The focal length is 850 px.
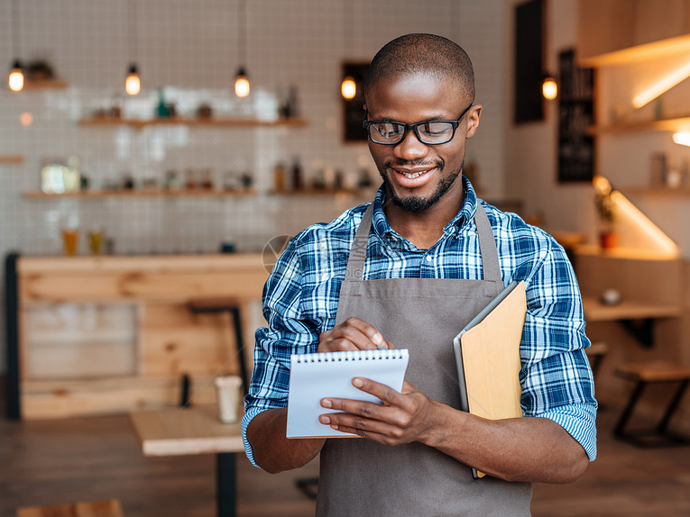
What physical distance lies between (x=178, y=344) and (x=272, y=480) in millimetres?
1537

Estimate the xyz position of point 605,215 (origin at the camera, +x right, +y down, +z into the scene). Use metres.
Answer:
(1.68, -0.28, 5.51)

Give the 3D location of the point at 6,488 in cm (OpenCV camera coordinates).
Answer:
(-153, 104, 383)

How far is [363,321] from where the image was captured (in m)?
1.12

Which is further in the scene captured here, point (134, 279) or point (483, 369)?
point (134, 279)

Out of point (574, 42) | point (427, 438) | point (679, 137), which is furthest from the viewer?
point (574, 42)

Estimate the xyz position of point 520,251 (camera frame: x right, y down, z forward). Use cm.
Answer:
(26, -1, 124)

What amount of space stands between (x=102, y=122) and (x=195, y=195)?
89 cm

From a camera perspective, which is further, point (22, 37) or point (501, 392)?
point (22, 37)

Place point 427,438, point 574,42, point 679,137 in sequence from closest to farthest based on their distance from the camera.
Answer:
point 427,438, point 679,137, point 574,42

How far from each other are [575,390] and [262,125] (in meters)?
5.92

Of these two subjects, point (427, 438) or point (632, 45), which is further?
point (632, 45)

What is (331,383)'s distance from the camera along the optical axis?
1.02m

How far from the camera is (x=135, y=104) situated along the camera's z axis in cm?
660

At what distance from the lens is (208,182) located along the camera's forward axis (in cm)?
663

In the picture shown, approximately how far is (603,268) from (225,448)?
3.55 m

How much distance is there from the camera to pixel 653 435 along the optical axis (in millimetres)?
4708

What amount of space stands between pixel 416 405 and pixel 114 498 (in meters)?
3.07

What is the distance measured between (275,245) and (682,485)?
276 cm

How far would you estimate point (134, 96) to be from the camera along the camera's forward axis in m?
6.54

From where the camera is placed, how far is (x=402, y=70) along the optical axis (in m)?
1.15

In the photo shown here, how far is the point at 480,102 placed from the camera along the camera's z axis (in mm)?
1454

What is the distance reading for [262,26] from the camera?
6850 mm
